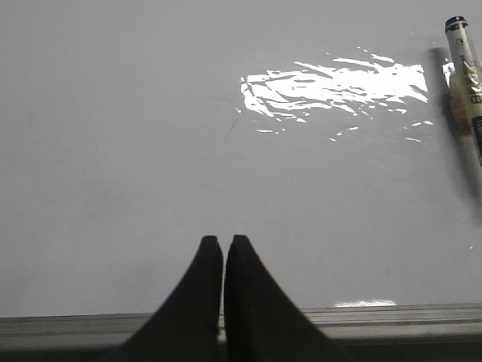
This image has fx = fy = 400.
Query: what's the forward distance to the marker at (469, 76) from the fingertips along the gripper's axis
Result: Around 7 inches to go.
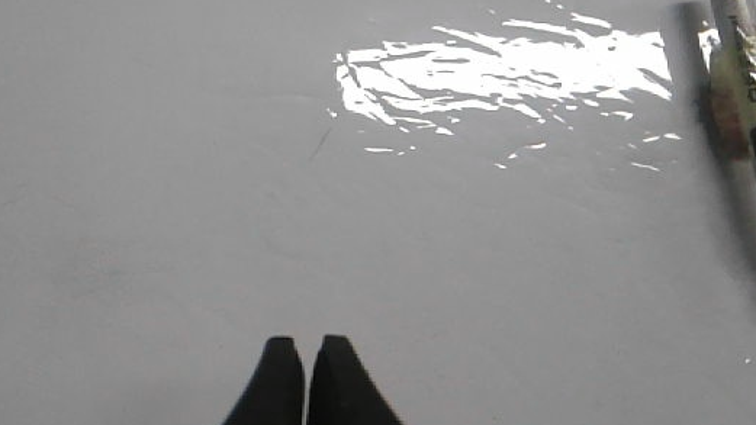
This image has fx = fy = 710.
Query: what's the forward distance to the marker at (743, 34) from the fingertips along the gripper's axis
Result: Around 7 inches to go.
